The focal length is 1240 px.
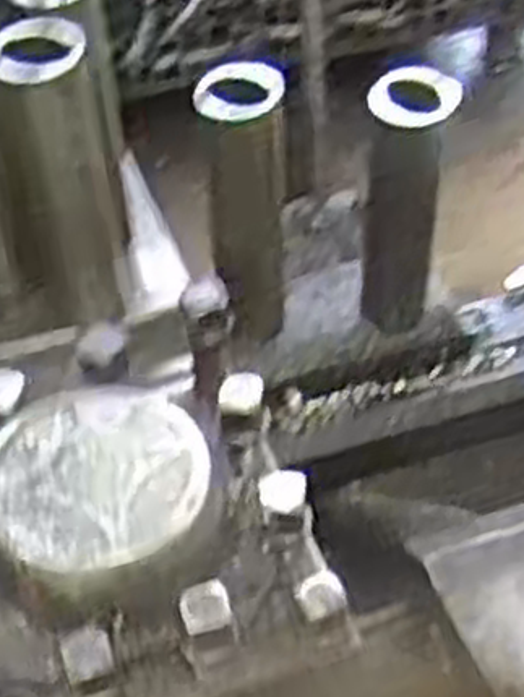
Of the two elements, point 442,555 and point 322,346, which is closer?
point 442,555

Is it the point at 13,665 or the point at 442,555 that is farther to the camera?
the point at 442,555

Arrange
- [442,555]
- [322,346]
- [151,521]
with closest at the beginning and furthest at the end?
[151,521] < [442,555] < [322,346]

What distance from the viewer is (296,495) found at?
0.46 metres

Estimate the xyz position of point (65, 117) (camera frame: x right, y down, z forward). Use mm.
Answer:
(-95, -110, 636)

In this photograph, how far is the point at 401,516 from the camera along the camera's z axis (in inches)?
32.83

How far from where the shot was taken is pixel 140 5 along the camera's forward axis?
2.15m

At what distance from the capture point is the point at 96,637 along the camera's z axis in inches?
16.35

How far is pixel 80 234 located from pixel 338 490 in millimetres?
263

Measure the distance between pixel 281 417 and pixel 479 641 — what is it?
280 millimetres

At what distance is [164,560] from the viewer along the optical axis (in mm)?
434

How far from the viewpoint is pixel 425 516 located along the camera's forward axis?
2.725 ft

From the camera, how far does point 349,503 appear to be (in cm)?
83.5

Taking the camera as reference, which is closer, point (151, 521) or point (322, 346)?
point (151, 521)

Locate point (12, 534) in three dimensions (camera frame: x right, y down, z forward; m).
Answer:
(-0.087, 0.065, 0.431)

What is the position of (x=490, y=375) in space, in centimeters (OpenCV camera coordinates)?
(14.9, 1.7, 80.5)

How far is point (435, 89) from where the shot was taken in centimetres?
70.6

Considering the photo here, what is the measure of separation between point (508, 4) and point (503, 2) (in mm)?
12

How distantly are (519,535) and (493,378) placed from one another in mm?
248

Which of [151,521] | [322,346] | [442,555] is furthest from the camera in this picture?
[322,346]

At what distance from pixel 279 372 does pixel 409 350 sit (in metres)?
0.08

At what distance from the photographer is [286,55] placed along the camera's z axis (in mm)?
2288

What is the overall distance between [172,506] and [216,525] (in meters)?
0.03
